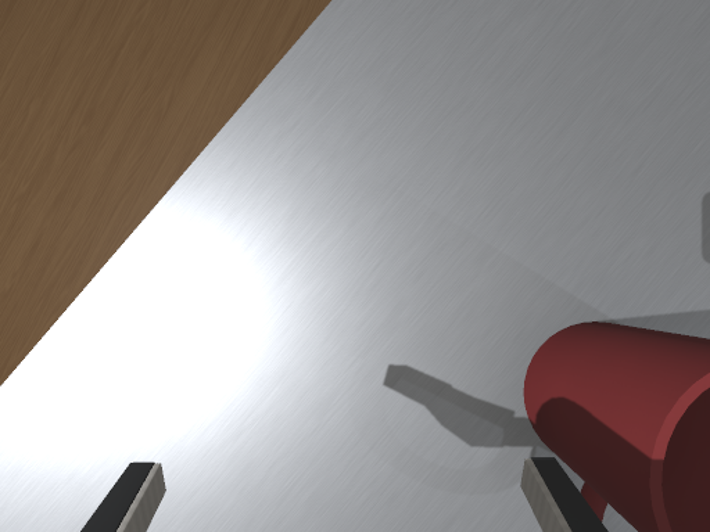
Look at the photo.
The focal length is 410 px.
1. left/right distance from the fingertips to the mug
A. left 8.2 centimeters
B. right 8.2 centimeters
B. right 8.2 centimeters
2. How far is the mug beyond where the jaws currently end, along the gripper axis? Report lengths in cm.
1.2 centimeters
3. left/right distance from the fingertips to the spot at pixel (454, 219)
A. left 5.4 centimeters
B. right 5.4 centimeters
B. right 5.4 centimeters
4. Whether the spot at pixel (305, 251) is to the gripper's right.
A. No
B. Yes
A. No
5. In the end effector's frame, what displacement reaches the spot at pixel (612, 25)?
A. left 13.2 centimeters, up 13.2 centimeters, forward 14.2 centimeters
B. right 13.2 centimeters, down 13.2 centimeters, forward 14.2 centimeters
C. left 13.2 centimeters, down 13.2 centimeters, forward 14.2 centimeters
D. right 13.2 centimeters, up 13.2 centimeters, forward 14.2 centimeters
D. right 13.2 centimeters, up 13.2 centimeters, forward 14.2 centimeters
6. How far forward until the jaws are level with the spot at pixel (305, 251)?
A. 24.4 centimeters
B. 11.2 centimeters
B. 11.2 centimeters
7. Ignoring left-right and up-down, how far ahead of the fingers along the gripper's axis is the spot at pixel (454, 219)?
A. 11.3 centimeters
B. 5.5 centimeters
A. 11.3 centimeters
